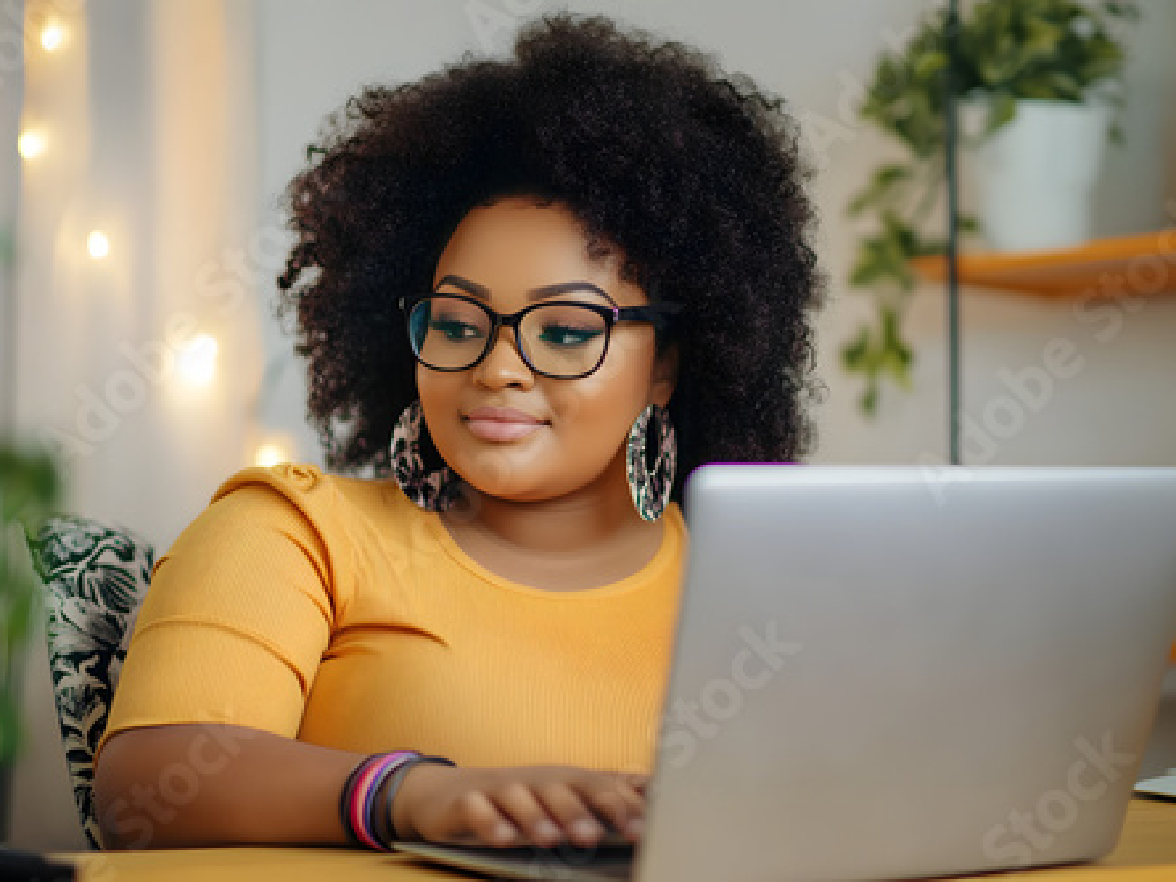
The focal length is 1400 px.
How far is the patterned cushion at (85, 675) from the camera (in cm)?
129.2
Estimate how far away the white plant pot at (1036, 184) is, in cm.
194.2
